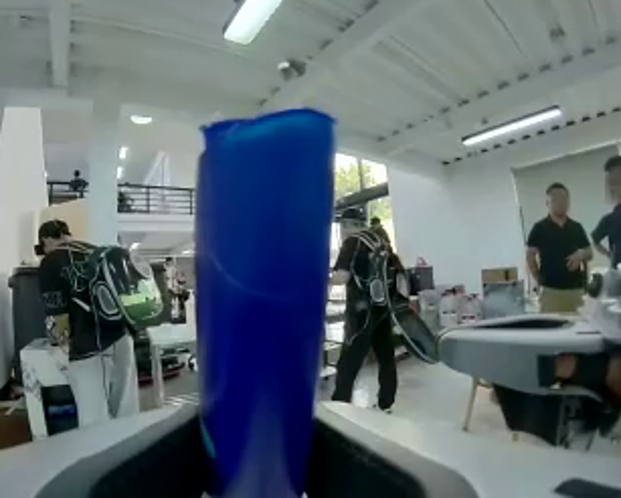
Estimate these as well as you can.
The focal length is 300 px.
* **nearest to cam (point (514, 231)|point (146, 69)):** point (146, 69)
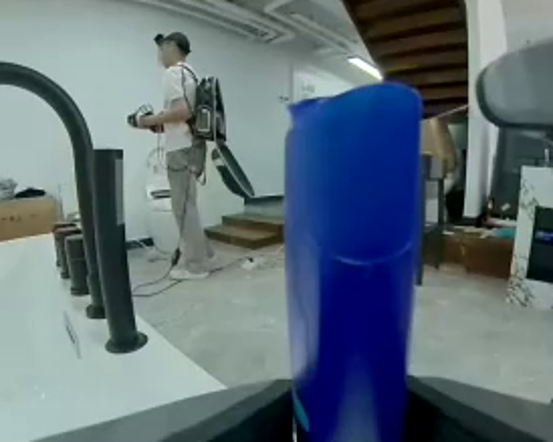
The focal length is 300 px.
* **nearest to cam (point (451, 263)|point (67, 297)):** point (67, 297)
